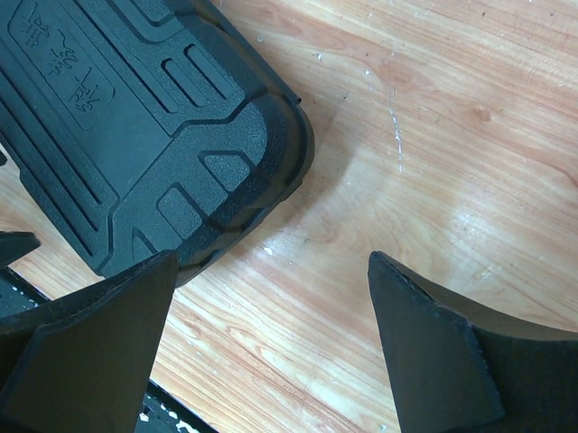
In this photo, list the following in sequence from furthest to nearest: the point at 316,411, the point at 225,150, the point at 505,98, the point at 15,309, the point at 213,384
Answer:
the point at 15,309 → the point at 213,384 → the point at 316,411 → the point at 505,98 → the point at 225,150

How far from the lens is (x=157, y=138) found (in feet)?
0.53

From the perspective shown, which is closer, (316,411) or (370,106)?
(370,106)

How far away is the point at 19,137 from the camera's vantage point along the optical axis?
7.46 inches

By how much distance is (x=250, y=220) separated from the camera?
0.17 meters

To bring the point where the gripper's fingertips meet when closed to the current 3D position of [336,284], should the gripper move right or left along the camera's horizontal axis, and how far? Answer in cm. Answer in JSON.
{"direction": "right", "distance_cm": 3.7}

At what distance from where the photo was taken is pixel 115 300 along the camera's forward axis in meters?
0.10

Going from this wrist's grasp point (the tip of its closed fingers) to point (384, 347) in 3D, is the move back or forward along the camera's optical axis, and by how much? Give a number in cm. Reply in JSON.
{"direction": "back", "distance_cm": 2.2}

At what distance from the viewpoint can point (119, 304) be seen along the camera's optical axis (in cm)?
9.9

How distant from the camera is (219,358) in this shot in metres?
0.24

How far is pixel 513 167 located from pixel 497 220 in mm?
28

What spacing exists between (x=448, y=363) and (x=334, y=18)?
0.19 metres

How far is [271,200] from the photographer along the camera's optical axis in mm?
172

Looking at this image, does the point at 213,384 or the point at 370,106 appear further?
the point at 213,384

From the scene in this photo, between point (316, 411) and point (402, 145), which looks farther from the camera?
point (316, 411)

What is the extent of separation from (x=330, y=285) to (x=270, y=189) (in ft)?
0.27

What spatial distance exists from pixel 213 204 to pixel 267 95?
5.3 centimetres

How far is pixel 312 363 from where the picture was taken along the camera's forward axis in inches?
8.70

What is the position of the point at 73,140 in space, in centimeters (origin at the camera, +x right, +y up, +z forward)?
(-10.9, 3.8, 17.8)

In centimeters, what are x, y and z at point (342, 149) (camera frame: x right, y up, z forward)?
(3.3, 3.8, 20.3)

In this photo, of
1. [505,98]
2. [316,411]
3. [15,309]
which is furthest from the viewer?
[15,309]

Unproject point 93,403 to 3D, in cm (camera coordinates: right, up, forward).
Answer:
(-4.8, -4.7, 8.6)

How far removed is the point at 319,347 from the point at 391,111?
14.7 cm

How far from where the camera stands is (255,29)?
0.21 meters

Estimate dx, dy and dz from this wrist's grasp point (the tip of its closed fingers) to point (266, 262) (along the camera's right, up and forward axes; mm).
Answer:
(-6, -12, 75)

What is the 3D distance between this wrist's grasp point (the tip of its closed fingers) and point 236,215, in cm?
2.8

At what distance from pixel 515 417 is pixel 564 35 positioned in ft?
0.60
